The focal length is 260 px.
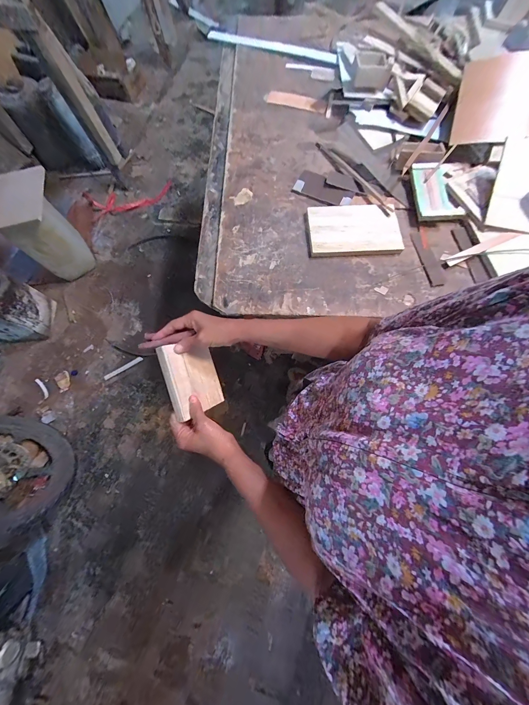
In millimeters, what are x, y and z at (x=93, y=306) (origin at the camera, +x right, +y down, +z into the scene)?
(-973, -263, 1479)

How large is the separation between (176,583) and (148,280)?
1485 mm

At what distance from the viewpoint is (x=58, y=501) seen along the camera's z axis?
115.8cm

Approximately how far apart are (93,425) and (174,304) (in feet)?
2.504

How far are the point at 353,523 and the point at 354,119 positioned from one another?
1012 millimetres

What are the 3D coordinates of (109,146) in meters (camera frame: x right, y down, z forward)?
(-0.842, -1.122, 1.410)

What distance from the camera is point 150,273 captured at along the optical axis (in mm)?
1518

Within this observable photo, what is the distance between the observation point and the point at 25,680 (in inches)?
32.70

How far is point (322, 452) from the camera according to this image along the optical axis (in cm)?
26.3

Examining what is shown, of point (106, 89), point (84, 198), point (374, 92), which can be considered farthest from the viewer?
point (106, 89)

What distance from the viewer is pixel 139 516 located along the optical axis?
1.164m

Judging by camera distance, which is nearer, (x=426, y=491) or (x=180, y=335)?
(x=426, y=491)

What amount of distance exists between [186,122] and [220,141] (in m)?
1.367

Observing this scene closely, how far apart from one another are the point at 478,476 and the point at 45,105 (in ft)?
7.511

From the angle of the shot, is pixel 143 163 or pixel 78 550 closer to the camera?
pixel 78 550

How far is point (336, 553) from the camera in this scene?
21.3 centimetres

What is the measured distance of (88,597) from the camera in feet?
3.601

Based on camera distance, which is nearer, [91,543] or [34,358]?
[91,543]

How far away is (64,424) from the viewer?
127.5cm

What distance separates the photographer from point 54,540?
1142mm

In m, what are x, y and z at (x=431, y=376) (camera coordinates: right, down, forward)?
(0.138, 0.020, 0.214)

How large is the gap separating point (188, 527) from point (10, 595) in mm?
618

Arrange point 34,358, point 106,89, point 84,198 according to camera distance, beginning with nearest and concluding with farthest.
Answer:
point 34,358, point 84,198, point 106,89
